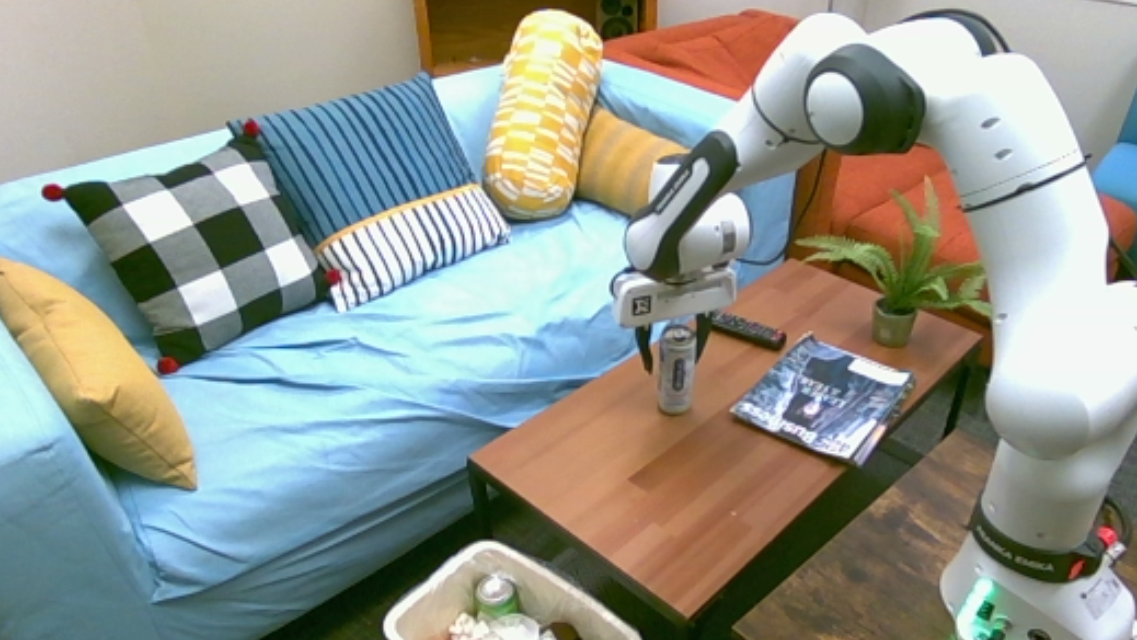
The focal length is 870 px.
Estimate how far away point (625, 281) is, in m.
1.28
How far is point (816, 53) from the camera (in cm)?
88.3
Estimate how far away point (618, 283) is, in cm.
128.1
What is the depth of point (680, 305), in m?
1.33
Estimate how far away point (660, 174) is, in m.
1.20
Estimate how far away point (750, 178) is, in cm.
100.2
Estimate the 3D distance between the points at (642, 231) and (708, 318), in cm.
29.2
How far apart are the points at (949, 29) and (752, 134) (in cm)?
23.4
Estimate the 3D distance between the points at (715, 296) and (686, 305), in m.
0.05
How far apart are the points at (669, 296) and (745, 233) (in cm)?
19.1
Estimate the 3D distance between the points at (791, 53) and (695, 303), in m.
0.49
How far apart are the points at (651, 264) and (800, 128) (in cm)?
27.4
